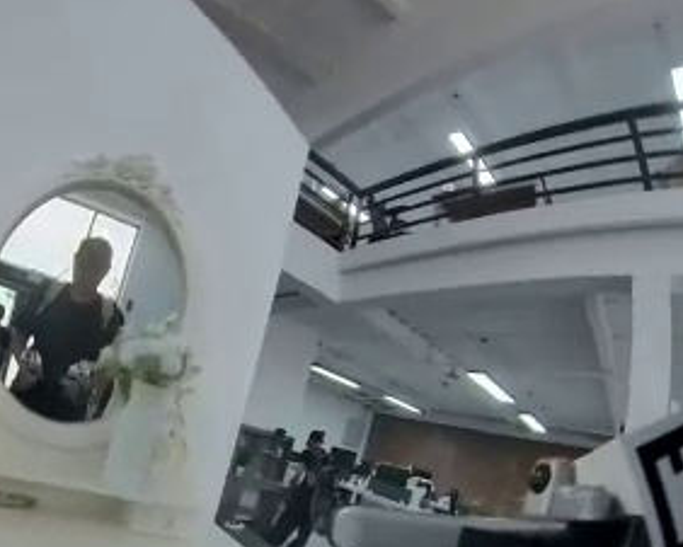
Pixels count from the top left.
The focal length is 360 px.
**How much distance separates the camera from the point at (x=71, y=531)?**
45.0 cm

**What's the camera's distance to the point at (x=279, y=369)?**
419.1 cm

**I need to know which of the point at (x=502, y=265) and the point at (x=42, y=153) is farther from the camera.**
The point at (x=502, y=265)

**Identify whichever of the point at (x=8, y=248) and the point at (x=301, y=342) lies farther from the camera.**
The point at (x=301, y=342)

**What's the depth of the point at (x=451, y=540) in this frame?**
12.0 cm

**What is the distance between the point at (x=301, y=342) and the point at (x=8, y=248), measured point to point?**
406.5 cm

